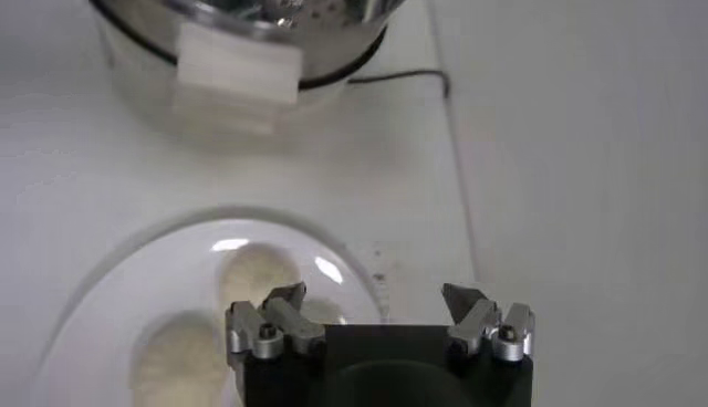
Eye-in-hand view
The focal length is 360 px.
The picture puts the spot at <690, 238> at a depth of 30.6 centimeters.
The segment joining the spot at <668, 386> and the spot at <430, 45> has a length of 47.8 centimeters.
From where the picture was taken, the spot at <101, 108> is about 37.4 centimeters away.
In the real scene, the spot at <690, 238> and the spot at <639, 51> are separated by 17.7 centimeters, point to point.
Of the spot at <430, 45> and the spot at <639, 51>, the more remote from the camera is the spot at <430, 45>.
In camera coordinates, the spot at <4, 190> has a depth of 33.5 centimeters.
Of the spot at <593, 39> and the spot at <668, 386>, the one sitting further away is the spot at <593, 39>.
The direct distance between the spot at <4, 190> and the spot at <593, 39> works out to 60.5 centimeters.
